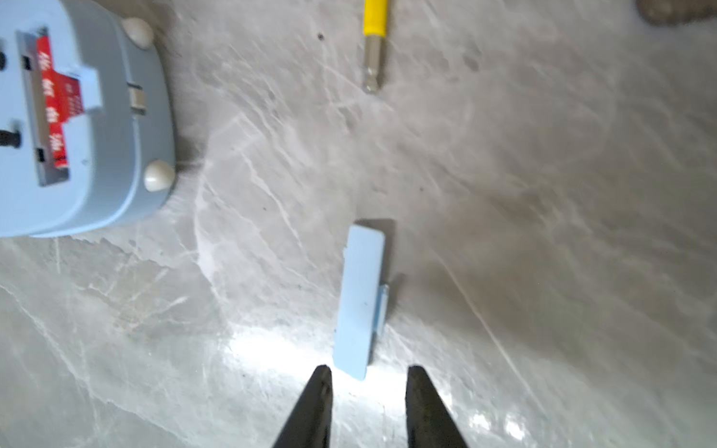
deeper object, point <221, 84> vs point <476, 120>:
point <221, 84>
point <194, 190> depth (from camera):
0.155 m
point <585, 348> depth value:
0.116 m
distance from point <476, 120> to point <129, 98>:
0.139 m
